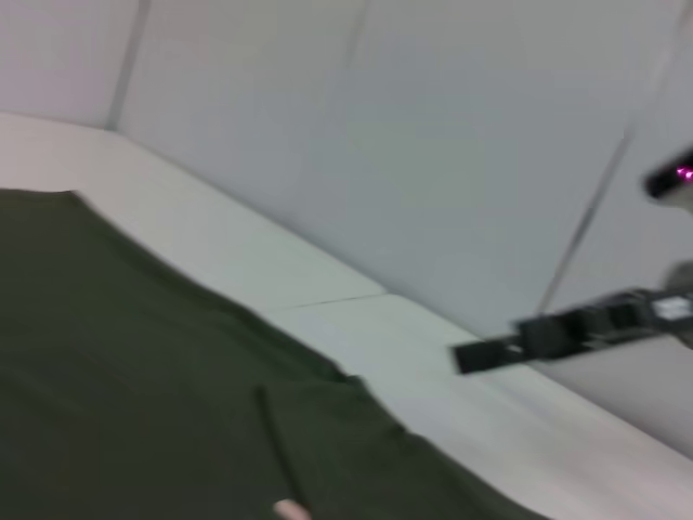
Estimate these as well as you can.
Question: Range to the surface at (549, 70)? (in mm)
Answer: about 787 millimetres

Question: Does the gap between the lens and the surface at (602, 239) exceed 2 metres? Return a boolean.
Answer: false

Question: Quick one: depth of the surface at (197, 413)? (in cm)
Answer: about 41.8 centimetres

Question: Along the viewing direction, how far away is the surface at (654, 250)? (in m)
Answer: about 0.744 metres

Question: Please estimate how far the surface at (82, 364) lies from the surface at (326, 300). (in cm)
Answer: about 35.2 centimetres

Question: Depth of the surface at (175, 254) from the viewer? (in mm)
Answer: about 685 millimetres

